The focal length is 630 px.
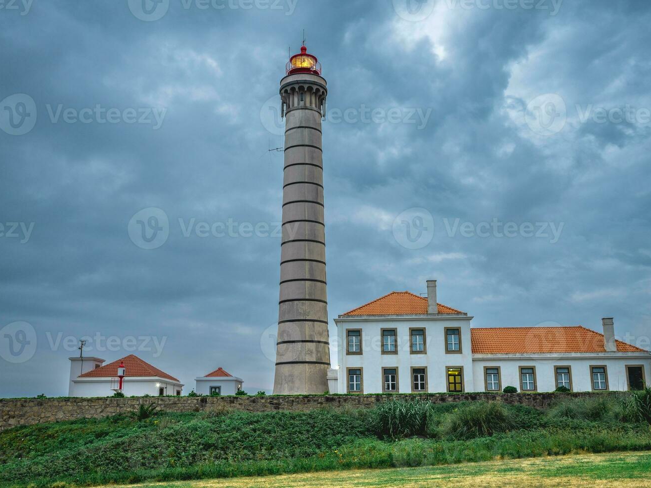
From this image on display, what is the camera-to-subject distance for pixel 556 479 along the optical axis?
10.5 m

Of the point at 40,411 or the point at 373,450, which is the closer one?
the point at 373,450

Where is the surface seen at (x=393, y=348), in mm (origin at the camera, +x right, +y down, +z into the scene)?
(3433, 5281, 31779)

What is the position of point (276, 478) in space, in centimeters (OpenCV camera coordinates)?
(-107, 512, 1370)

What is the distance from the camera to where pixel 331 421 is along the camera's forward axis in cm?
2072

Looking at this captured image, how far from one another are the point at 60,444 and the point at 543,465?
54.6 ft

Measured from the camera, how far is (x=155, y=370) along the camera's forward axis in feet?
128

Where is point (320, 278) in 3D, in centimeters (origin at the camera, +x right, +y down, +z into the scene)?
(-27, 182, 3313)

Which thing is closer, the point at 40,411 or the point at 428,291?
the point at 40,411

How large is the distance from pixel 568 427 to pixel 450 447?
15.4ft

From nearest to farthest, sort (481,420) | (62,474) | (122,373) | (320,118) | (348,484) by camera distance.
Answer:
(348,484), (62,474), (481,420), (122,373), (320,118)

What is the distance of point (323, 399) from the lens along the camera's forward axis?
25.3 metres

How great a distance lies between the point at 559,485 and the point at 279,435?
10.5 meters

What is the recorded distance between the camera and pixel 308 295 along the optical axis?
32490 mm

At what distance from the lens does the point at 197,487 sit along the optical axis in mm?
12484

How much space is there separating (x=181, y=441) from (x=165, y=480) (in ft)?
12.1

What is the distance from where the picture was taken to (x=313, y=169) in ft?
113

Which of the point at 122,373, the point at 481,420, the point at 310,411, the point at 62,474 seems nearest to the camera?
the point at 62,474

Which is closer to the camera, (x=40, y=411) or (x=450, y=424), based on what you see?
(x=450, y=424)

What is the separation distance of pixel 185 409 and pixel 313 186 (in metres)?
14.1

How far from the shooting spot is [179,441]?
1821 centimetres

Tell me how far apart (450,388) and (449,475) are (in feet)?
65.2

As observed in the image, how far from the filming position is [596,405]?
21764 mm
